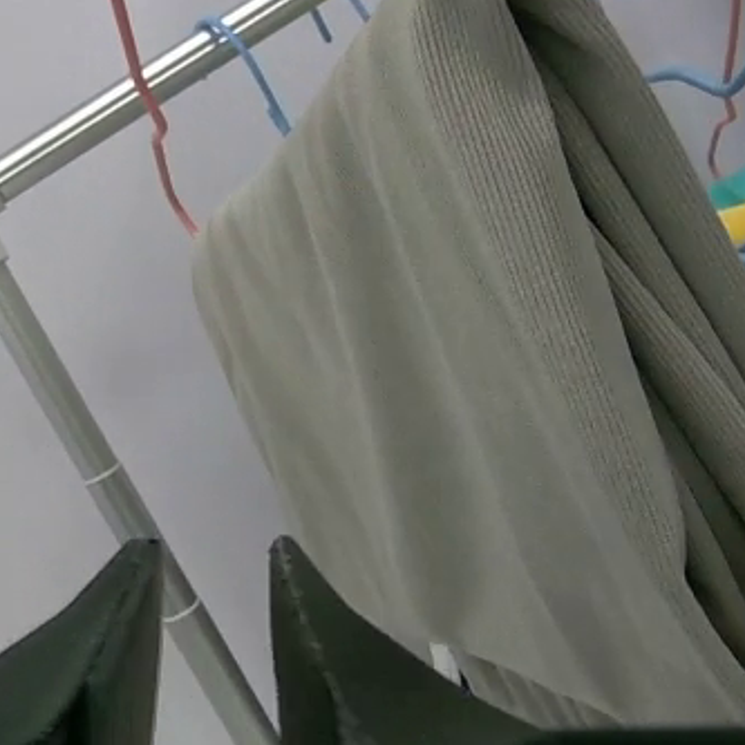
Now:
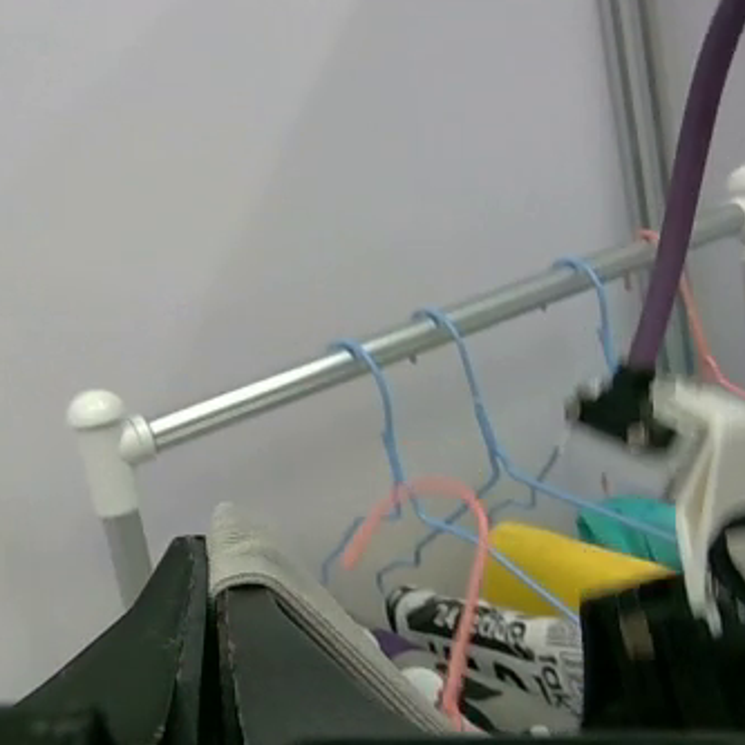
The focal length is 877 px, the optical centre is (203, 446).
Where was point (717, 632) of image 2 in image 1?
moved
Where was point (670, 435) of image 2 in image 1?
moved
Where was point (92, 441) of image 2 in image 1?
out of view
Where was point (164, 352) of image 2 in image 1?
[118, 155]
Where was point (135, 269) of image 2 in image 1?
[60, 73]
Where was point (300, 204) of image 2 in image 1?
out of view
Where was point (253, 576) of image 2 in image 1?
on the gripper
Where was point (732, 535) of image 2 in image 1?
moved
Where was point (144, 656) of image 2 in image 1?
on the gripper
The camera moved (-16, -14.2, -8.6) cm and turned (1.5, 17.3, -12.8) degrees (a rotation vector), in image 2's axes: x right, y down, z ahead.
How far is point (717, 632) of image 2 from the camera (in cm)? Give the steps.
Match in image 1: it moved, so can't triangulate
Depth by eye ≈ 21.0 cm
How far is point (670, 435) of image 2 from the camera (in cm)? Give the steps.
Match in image 1: it moved, so can't triangulate
Depth by eye ≈ 22.5 cm
